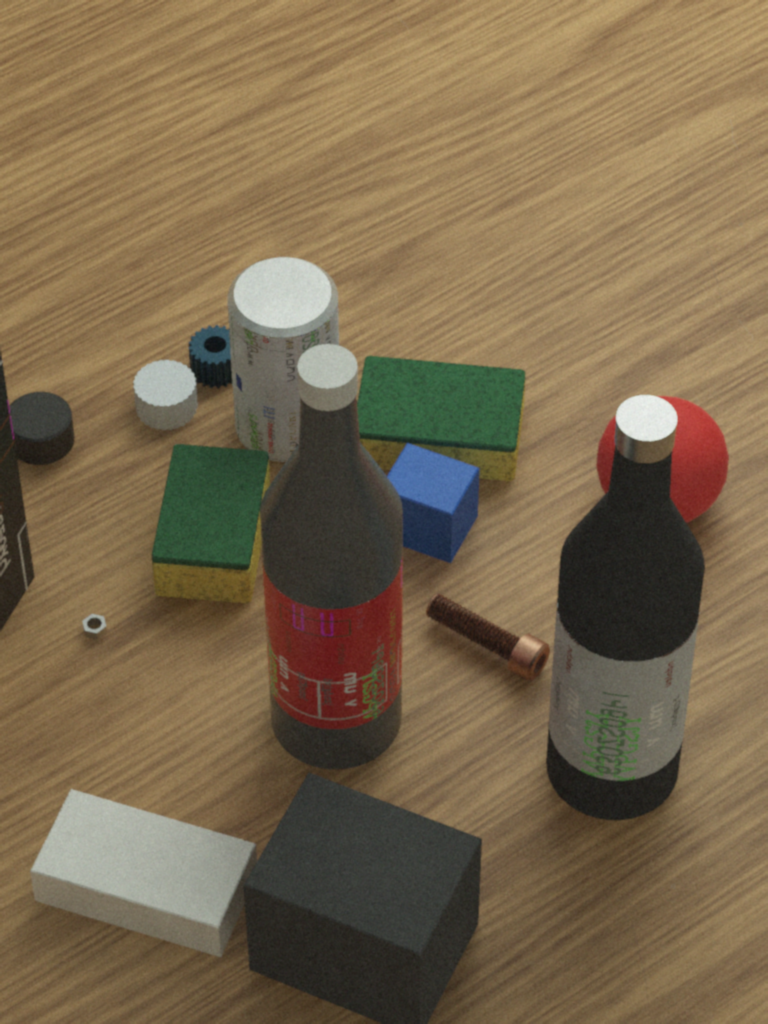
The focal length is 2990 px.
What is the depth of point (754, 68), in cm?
208.7
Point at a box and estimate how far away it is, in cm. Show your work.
Location: (144, 872)
Edges: (45, 841), (243, 902)
Span in pixels = sqrt((243 - 45)**2 + (902 - 841)**2) = 207 px
True span ~ 11.4 cm
Depth = focal length * true span / span in pixels = 2990 * 11.4 / 207 = 164.7 cm
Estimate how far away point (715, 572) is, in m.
1.802
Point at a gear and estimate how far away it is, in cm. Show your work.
Location: (211, 356)
Edges: (208, 326), (211, 388)
Span in pixels = sqrt((211 - 208)**2 + (388 - 326)**2) = 62 px
True span ~ 4.0 cm
Depth = focal length * true span / span in pixels = 2990 * 4.0 / 62 = 192.9 cm
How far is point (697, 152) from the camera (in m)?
2.034
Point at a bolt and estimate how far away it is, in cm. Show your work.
Location: (492, 637)
Edges: (429, 603), (544, 666)
Span in pixels = sqrt((544 - 429)**2 + (666 - 603)**2) = 131 px
True span ~ 7.8 cm
Depth = focal length * true span / span in pixels = 2990 * 7.8 / 131 = 178.0 cm
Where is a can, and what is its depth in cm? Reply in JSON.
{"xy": [273, 344], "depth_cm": 177.0}
